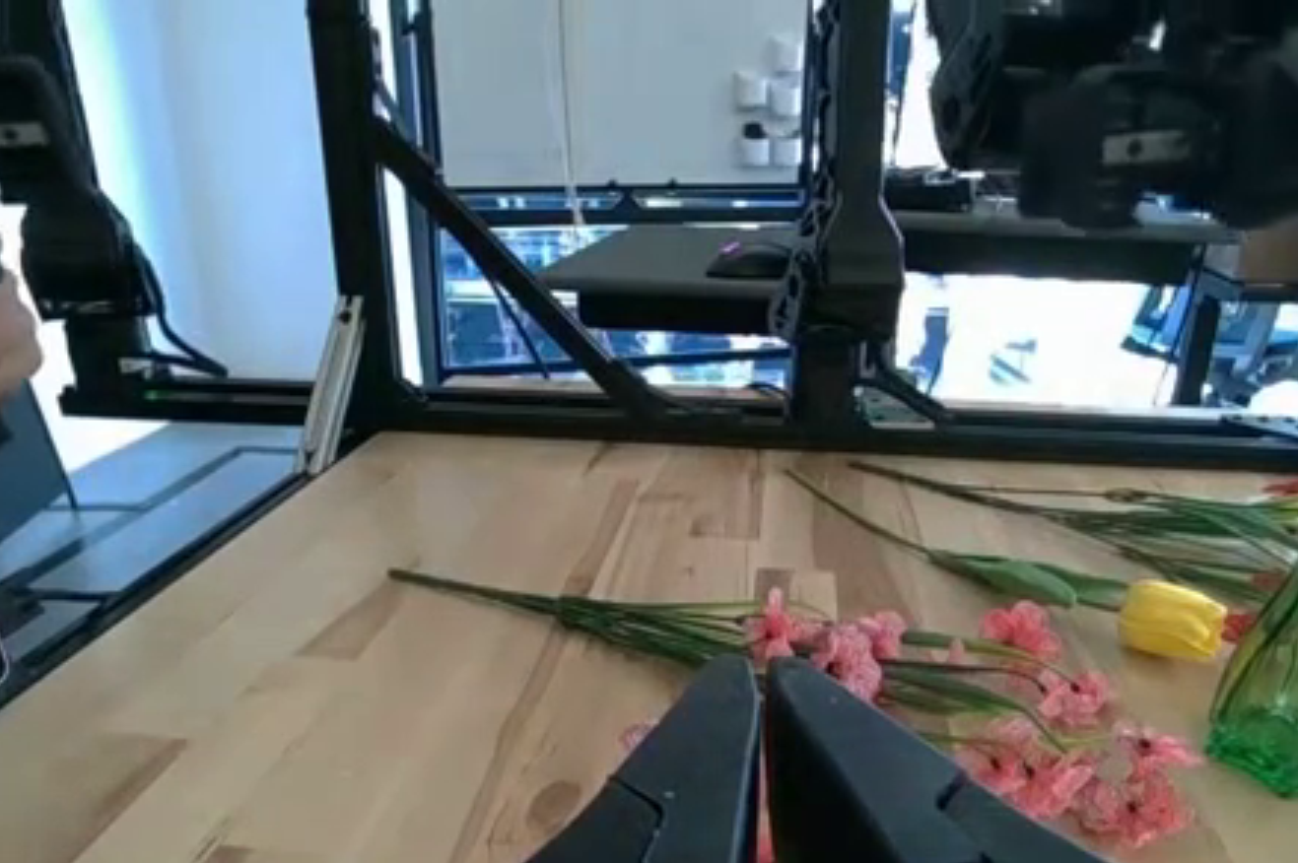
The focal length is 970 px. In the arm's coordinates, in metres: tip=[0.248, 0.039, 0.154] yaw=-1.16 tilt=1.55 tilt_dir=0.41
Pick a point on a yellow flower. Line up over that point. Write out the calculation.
Yellow flower: pixel (1169, 616)
Where the gripper would land: below the picture
Offset right in the picture ≈ 0.225 m
Offset up in the picture ≈ 0.313 m
Picture right, in the arm's axes = (cos(yaw), sin(yaw)) = (cos(-1.16), sin(-1.16)) = (0.399, -0.917)
Picture up, in the arm's axes = (-sin(yaw), cos(yaw)) = (0.917, 0.399)
Move = offset right · picture right + offset up · picture up = 0.225 · (0.399, -0.917) + 0.313 · (0.917, 0.399) = (0.377, -0.081) m
Target = tip + move = (0.248, 0.039) + (0.377, -0.081) = (0.625, -0.042) m
Length of the move = √(0.377² + (-0.081)²) = 0.386 m
Lined up to begin with (within 0.02 m)? 0.386 ≥ 0.02, so no
